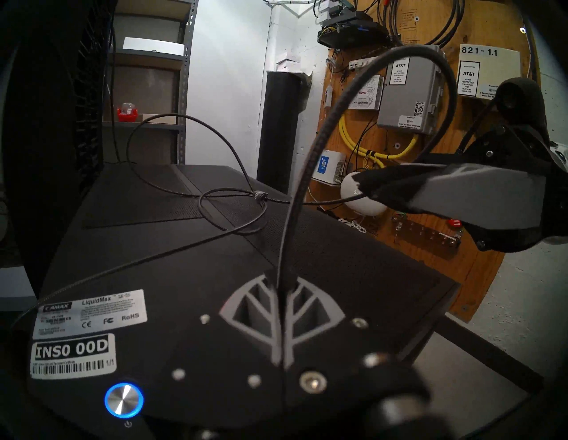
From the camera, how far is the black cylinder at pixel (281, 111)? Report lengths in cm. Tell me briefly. Its depth is about 153.5 cm.
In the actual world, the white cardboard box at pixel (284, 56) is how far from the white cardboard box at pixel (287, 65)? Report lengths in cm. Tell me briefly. Just about 10.5 cm.
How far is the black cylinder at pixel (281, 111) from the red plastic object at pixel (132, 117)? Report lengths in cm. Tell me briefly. Roughly 97.2 cm.
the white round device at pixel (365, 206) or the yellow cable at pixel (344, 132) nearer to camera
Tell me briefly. Should be the white round device.
